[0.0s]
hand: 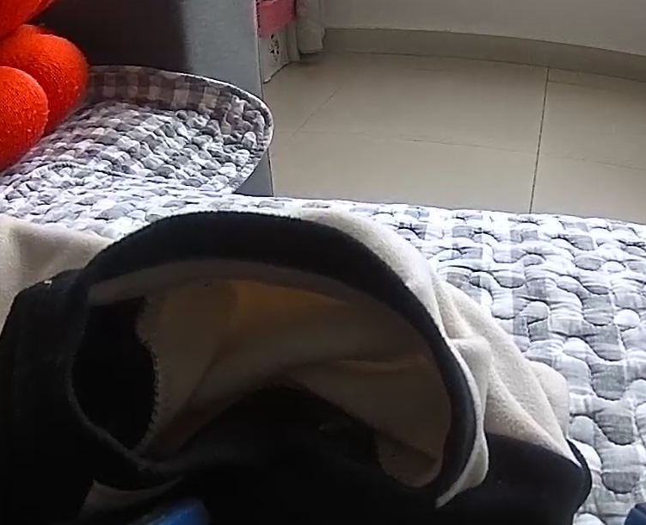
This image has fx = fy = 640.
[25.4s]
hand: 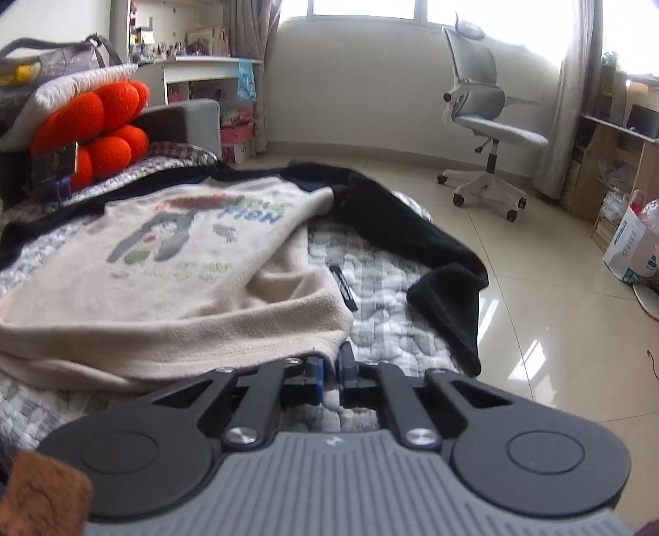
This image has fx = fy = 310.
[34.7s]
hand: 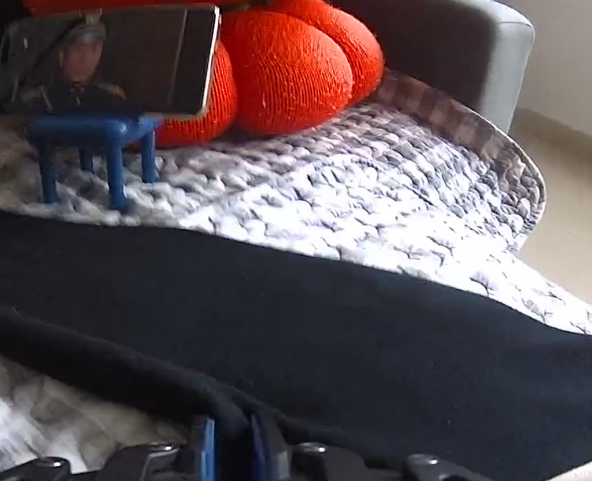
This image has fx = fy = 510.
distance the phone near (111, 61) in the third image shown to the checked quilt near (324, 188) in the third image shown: 0.163 m.
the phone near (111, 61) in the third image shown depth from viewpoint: 0.297 m.
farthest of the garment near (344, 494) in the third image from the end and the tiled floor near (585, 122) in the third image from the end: The tiled floor.
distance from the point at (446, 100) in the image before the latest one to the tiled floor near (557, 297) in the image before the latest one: 1.095 m.
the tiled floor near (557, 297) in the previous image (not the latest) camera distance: 0.897 m.
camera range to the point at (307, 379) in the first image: 0.162 m.
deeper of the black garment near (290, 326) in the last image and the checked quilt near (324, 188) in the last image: The checked quilt.
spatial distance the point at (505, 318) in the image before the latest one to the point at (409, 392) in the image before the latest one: 0.898 m.
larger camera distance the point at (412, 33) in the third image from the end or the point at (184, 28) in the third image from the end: The point at (412, 33) in the third image from the end.
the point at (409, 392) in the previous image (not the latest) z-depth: 0.076 m.
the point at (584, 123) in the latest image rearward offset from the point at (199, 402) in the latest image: 1.581 m.
